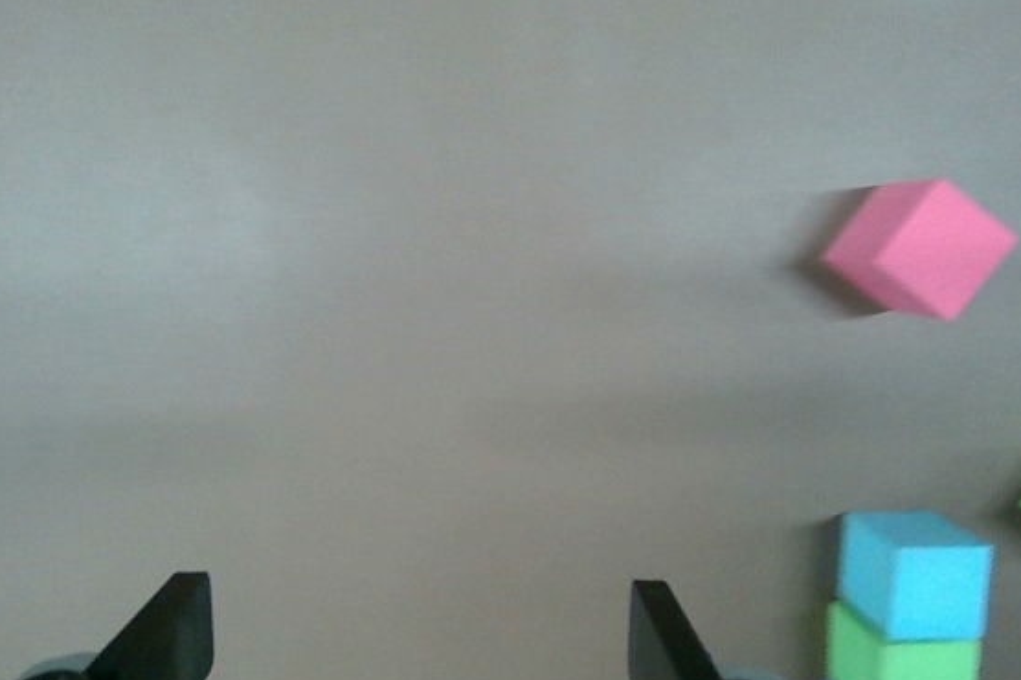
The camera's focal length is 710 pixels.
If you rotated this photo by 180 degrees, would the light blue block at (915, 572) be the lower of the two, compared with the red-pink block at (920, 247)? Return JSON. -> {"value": "no"}
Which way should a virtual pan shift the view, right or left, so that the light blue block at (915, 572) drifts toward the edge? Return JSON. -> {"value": "left"}
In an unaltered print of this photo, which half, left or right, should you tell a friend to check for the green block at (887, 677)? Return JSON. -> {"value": "right"}
